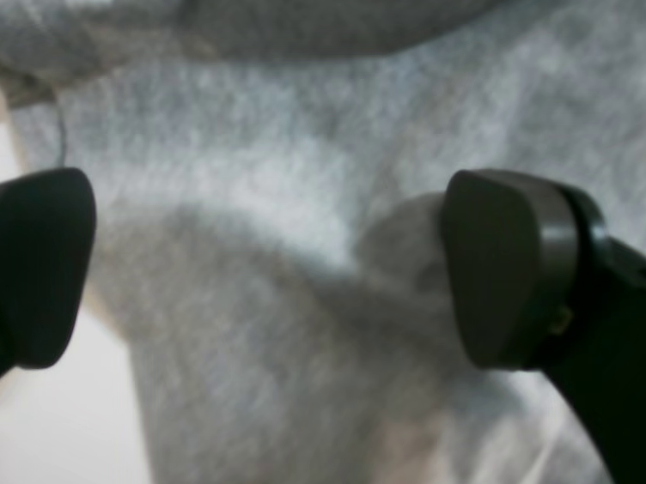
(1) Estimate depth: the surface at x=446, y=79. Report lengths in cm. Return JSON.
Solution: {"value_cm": 13.3}
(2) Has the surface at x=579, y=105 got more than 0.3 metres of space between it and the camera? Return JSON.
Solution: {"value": false}
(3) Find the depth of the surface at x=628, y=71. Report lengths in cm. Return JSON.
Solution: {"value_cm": 12.5}
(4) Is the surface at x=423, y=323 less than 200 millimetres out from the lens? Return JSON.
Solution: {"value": true}
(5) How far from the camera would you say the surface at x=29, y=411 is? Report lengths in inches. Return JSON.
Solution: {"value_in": 6.1}
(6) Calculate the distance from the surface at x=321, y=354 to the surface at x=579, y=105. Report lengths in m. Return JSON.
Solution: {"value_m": 0.096}
